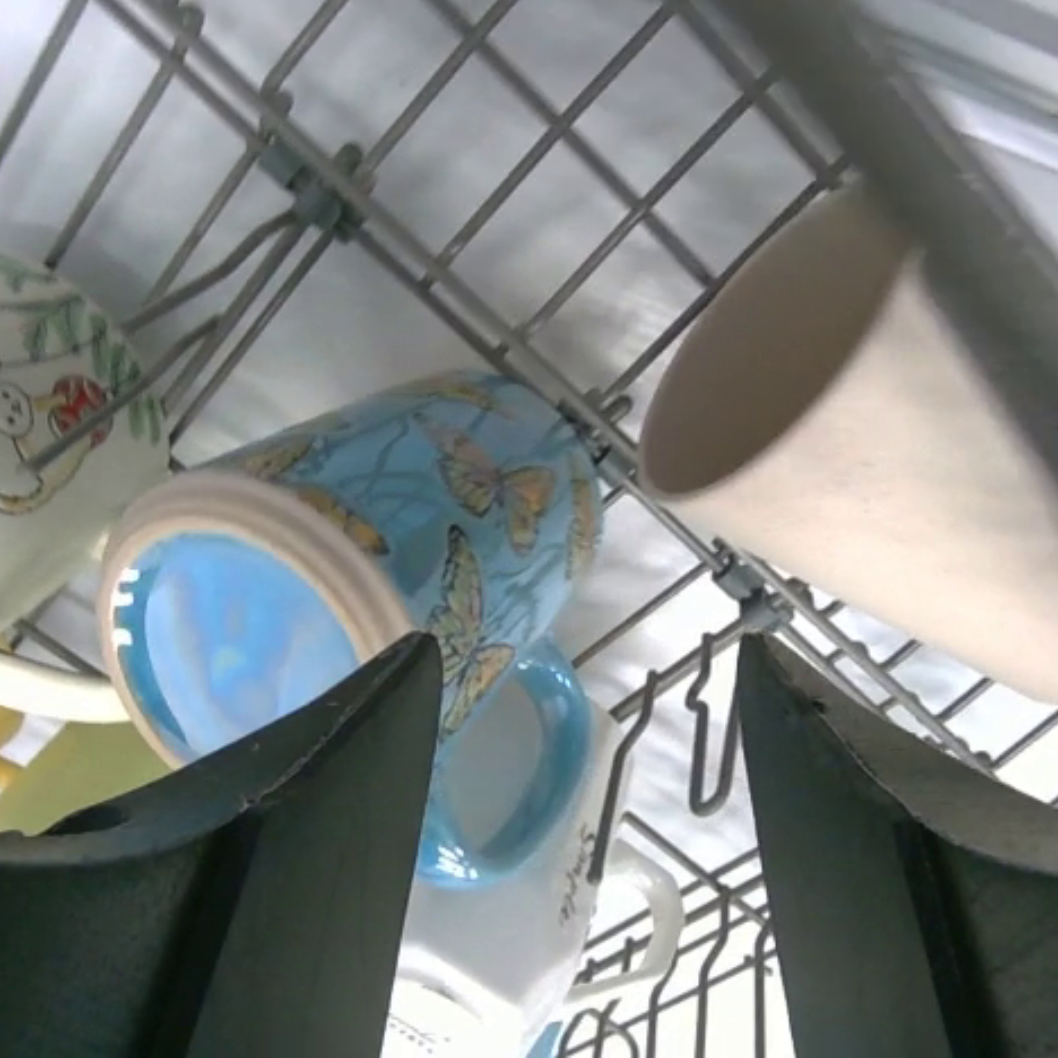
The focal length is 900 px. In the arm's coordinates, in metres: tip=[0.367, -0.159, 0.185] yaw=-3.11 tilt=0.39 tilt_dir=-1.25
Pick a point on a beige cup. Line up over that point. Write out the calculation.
Beige cup: pixel (826, 430)
Spot straight below the gripper: (649, 336)
Offset right in the picture ≈ 0.045 m
Offset up in the picture ≈ 0.014 m, after correcting for the viewing angle (in raw pixels, the point is below the landing spot)
Picture right, in the arm's axes = (cos(yaw), sin(yaw)) = (cos(-3.11), sin(-3.11)) = (-1.000, -0.032)
Picture up, in the arm's axes = (-sin(yaw), cos(yaw)) = (0.032, -1.000)
Move = offset right · picture right + offset up · picture up = 0.045 · (-1.000, -0.032) + 0.014 · (0.032, -1.000) = (-0.045, -0.015) m
Goal = tip + move = (0.367, -0.159) + (-0.045, -0.015) = (0.322, -0.174) m
Length of the move = √((-0.045)² + (-0.015)²) = 0.047 m
Lined up to begin with (within 0.02 m)? 0.047 ≥ 0.02, so no
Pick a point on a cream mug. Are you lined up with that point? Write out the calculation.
Cream mug: pixel (3, 358)
Spot straight below the gripper: (649, 336)
Offset right in the picture ≈ -0.191 m
Offset up in the picture ≈ 0.001 m
Picture right, in the arm's axes = (cos(yaw), sin(yaw)) = (cos(-3.11), sin(-3.11)) = (-1.000, -0.032)
Picture up, in the arm's axes = (-sin(yaw), cos(yaw)) = (0.032, -1.000)
Move = offset right · picture right + offset up · picture up = -0.191 · (-1.000, -0.032) + 0.001 · (0.032, -1.000) = (0.191, 0.005) m
Goal = tip + move = (0.367, -0.159) + (0.191, 0.005) = (0.558, -0.154) m
Length of the move = √(0.191² + 0.005²) = 0.191 m
Lined up (within 0.02 m)? 0.191 ≥ 0.02, so no
